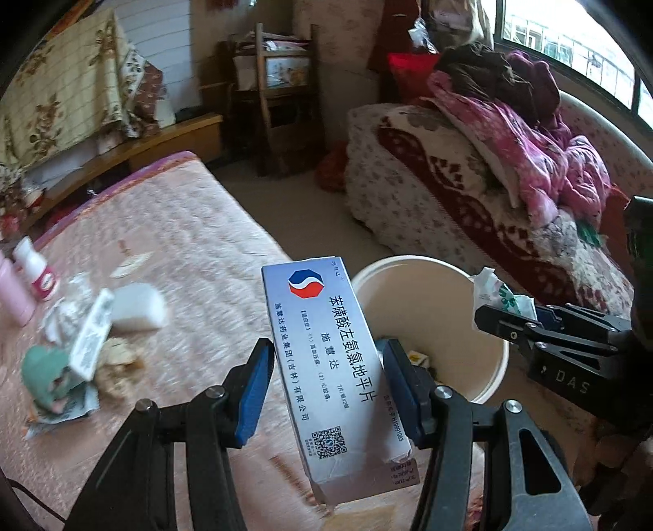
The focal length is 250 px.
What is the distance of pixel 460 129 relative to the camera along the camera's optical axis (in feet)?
1.75

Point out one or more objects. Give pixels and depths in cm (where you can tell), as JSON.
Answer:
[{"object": "white medicine box", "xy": [341, 378], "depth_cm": 10.2}, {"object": "pink bed", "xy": [172, 229], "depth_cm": 31.5}, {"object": "small white barcode box", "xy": [92, 335]}, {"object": "round cream bin", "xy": [496, 368], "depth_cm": 28.4}, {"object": "white soft block", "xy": [137, 306], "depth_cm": 18.9}]

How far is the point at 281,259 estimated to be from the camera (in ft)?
0.91

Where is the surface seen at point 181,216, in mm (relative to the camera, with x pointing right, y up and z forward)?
(-226, 101, 336)

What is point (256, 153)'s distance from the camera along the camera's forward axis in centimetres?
127.0

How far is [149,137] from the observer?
0.93 m

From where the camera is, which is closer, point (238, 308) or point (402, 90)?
point (238, 308)

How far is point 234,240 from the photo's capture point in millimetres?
297

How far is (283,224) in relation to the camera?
41.56 inches

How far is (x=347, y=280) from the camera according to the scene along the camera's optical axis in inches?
5.21

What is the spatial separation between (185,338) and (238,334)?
0.06 meters

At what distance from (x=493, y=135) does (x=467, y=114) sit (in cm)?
8.9

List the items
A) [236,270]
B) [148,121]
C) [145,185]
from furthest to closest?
[148,121]
[145,185]
[236,270]

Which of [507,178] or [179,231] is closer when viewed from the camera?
[179,231]

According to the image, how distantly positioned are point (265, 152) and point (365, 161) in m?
0.69

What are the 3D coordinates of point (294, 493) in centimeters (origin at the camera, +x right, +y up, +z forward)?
(-2.3, -15.0, 12.8)

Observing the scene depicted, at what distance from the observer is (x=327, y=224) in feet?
3.45

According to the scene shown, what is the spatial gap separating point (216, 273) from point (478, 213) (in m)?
0.57
